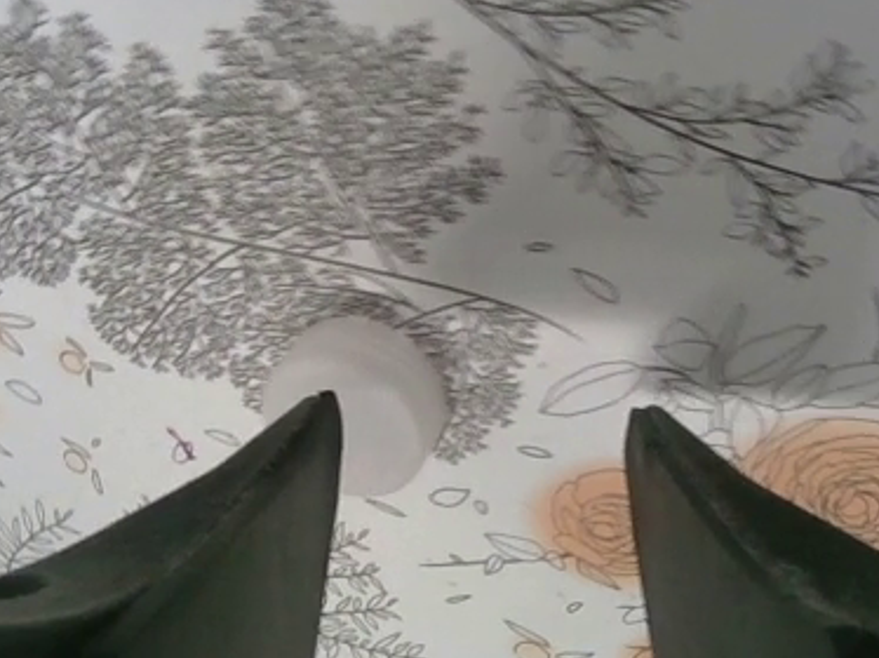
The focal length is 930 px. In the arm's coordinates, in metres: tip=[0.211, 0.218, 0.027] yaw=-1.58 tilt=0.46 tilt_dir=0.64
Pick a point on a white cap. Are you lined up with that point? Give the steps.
White cap: at (360, 388)
Where the gripper would land: (511, 365)
Error right in the picture ≈ -0.028 m
Error up in the picture ≈ -0.006 m
Picture right, in the arm's axes = (cos(yaw), sin(yaw)) = (cos(-1.58), sin(-1.58)) = (-0.009, -1.000)
Picture up, in the arm's axes = (-sin(yaw), cos(yaw)) = (1.000, -0.009)
Move = error right × picture right + error up × picture up = -0.028 × (-0.009, -1.000) + (-0.006) × (1.000, -0.009) = (-0.006, 0.028) m
Goal = tip + move = (0.211, 0.218) + (-0.006, 0.028) = (0.205, 0.246) m
Length of the move = √((-0.006)² + 0.028²) = 0.029 m
Lined up (within 0.02 m)? 0.029 ≥ 0.02, so no
